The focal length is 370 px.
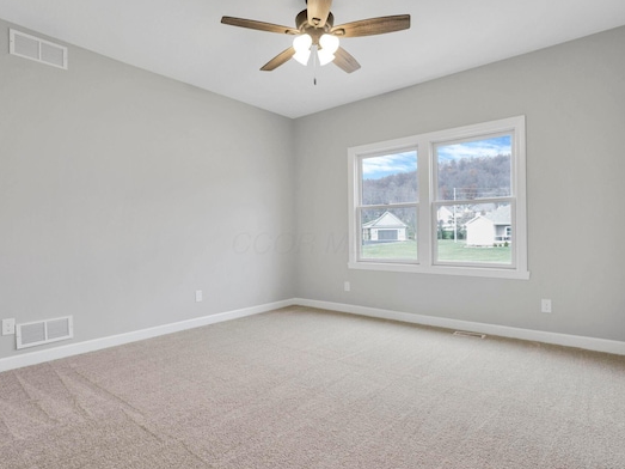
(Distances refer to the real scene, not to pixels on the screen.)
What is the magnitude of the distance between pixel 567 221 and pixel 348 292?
2544mm

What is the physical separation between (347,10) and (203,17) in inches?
43.6

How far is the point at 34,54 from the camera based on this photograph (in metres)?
3.06

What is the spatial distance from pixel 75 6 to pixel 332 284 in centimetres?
388

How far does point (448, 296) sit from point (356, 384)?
1955 mm

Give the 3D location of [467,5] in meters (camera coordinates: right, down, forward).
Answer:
(1.15, -1.69, 2.83)

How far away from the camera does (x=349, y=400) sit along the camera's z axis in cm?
234

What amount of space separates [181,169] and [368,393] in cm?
303

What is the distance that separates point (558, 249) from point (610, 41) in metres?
1.78

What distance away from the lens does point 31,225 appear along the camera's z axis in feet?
9.93

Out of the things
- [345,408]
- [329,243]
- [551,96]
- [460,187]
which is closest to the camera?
[345,408]

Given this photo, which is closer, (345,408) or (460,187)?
(345,408)

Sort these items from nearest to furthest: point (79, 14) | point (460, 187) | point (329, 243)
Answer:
point (79, 14) → point (460, 187) → point (329, 243)

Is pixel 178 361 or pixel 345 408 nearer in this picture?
pixel 345 408

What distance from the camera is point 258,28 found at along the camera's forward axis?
2582mm

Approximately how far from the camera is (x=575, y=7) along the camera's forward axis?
2883mm

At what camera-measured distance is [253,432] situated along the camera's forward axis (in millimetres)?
1949

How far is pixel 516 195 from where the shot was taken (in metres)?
3.68

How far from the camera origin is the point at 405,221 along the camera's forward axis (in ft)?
14.9

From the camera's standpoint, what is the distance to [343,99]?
4.78 meters

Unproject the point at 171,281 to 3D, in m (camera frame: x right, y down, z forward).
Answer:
(-1.52, 0.51, 4.00)

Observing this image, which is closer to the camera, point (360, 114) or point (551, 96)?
point (551, 96)

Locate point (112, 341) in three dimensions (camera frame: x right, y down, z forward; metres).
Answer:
(-1.89, 1.01, 3.49)
